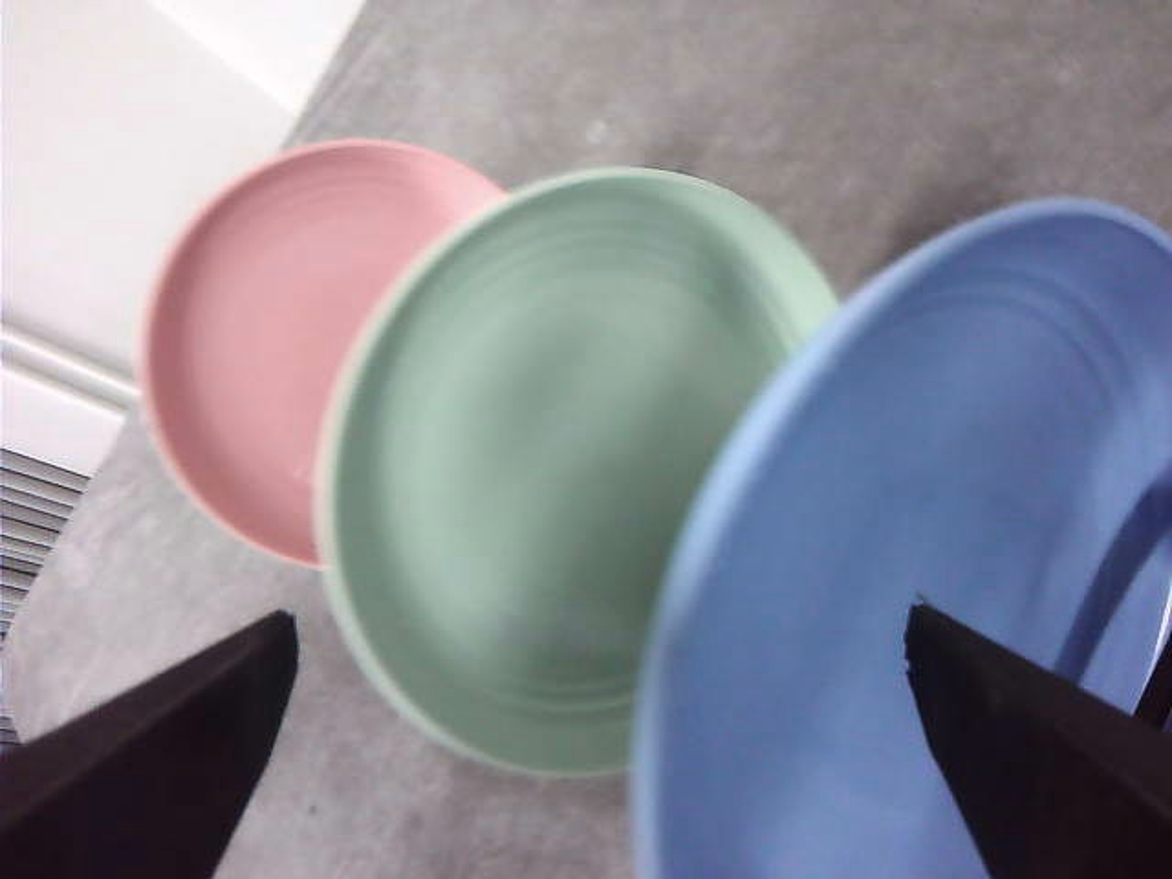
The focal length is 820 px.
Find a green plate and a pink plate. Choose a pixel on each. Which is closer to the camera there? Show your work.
Green plate: at (533, 460), depth ≈ 27.5 cm
Pink plate: at (259, 330), depth ≈ 38.4 cm
Comparison: 27.5 < 38.4
Closer to the camera: green plate
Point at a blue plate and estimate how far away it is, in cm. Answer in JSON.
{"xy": [916, 497], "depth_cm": 18.2}
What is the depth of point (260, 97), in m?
1.430
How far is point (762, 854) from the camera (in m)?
0.167
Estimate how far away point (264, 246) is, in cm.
37.5
